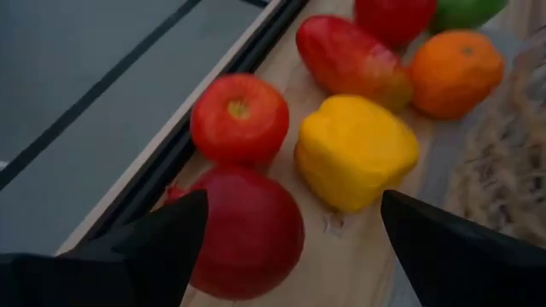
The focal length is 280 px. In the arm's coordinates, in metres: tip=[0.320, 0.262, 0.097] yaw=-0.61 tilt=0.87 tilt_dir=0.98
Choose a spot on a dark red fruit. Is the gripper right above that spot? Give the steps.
Dark red fruit: pixel (247, 230)
Going straight down, the gripper lands at: (293, 253)
Offset right in the image ≈ -0.022 m
Offset up in the image ≈ -0.005 m (measured in the arm's xy plane; from this camera angle, the point appears above the landing spot)
Image right, in the arm's axes = (cos(yaw), sin(yaw)) = (cos(-0.61), sin(-0.61)) = (0.820, -0.573)
Image up, in the arm's axes = (-sin(yaw), cos(yaw)) = (0.573, 0.820)
Move = offset right * image right + offset up * image up = -0.022 * (0.820, -0.573) + (-0.005) * (0.573, 0.820) = (-0.021, 0.009) m
Goal = tip + move = (0.320, 0.262) + (-0.021, 0.009) = (0.299, 0.271) m
Length of the move = sqrt((-0.021)^2 + 0.009^2) = 0.023 m
Lined up (within 0.02 m)? 0.023 >= 0.02, so no
